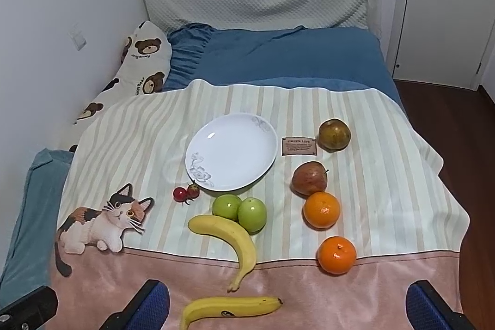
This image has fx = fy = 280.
If a slot were just wide enough for the white plate at 231,152 to pass through, could the green apple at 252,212 pass through it too?
Answer:
yes
Would making a life-size cutout of the white plate at 231,152 as large as the green apple really is require scaling it down?
Answer:
yes
